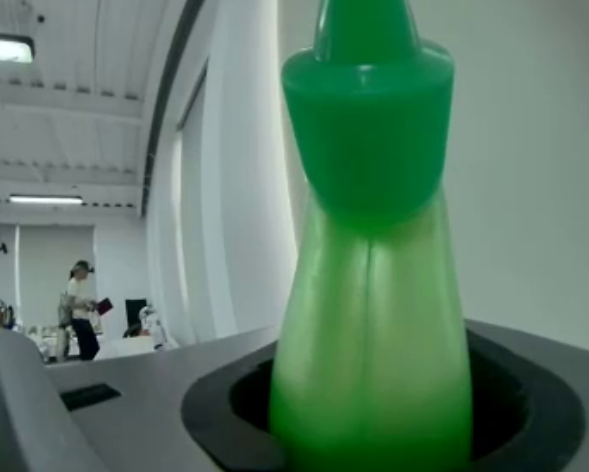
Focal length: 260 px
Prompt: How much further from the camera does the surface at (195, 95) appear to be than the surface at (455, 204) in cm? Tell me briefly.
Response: 155.7 cm.

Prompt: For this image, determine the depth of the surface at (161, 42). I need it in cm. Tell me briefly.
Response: The depth is 153.4 cm.

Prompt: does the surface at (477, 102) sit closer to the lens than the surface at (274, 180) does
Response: Yes

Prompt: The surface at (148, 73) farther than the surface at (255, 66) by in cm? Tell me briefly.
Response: The surface at (148, 73) sits 106.4 cm further back.

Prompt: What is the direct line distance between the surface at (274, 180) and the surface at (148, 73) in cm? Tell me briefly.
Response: ~191.6 cm

